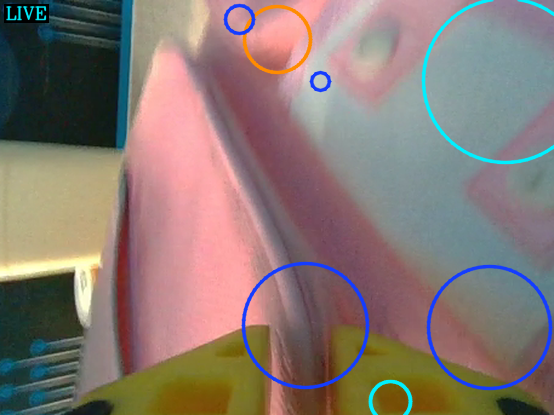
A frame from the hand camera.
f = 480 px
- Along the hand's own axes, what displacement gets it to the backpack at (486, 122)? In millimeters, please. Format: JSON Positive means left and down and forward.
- {"left_mm": -39, "down_mm": -37, "forward_mm": 27}
